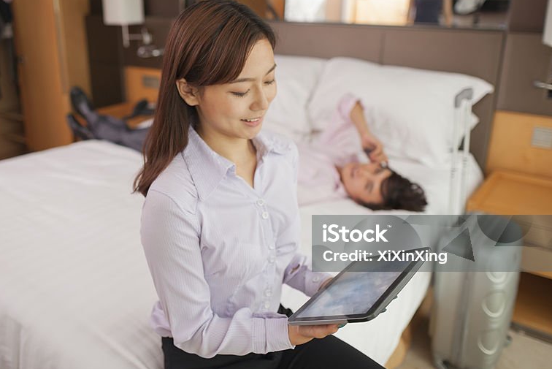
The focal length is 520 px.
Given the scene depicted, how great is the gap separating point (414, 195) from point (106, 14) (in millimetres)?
2421

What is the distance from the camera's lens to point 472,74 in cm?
243

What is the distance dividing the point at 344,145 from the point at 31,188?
1356mm

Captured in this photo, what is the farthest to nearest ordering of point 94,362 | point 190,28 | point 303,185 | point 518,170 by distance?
point 518,170 → point 303,185 → point 94,362 → point 190,28

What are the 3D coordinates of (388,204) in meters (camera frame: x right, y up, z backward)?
(0.42, -0.07, -1.99)

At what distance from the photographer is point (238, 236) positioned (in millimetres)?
1041

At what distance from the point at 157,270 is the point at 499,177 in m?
1.92

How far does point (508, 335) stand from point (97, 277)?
1674 millimetres

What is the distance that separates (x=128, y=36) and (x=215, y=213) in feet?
9.50

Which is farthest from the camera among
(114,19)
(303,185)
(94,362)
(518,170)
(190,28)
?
(114,19)

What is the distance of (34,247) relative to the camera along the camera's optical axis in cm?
166

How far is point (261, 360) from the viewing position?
111cm

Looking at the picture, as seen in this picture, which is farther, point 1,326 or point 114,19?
point 114,19

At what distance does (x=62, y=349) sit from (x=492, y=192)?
1.79 meters

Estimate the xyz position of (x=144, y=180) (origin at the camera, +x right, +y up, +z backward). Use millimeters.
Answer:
(-269, 7, -1038)

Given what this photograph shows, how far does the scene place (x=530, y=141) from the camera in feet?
7.87

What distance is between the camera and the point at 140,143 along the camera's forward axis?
2678 mm

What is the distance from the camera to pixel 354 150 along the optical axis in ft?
7.38

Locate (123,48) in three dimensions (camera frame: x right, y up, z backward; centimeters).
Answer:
(-113, 100, -371)

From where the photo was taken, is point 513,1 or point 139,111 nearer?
point 513,1

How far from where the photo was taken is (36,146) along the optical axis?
3945mm

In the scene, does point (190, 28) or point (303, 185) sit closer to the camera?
point (190, 28)

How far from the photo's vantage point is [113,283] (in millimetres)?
1493
